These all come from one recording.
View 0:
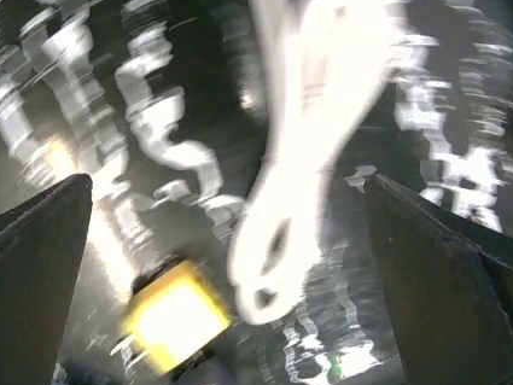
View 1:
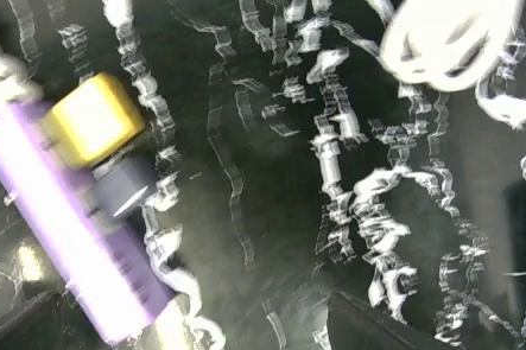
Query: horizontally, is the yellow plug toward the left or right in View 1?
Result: left
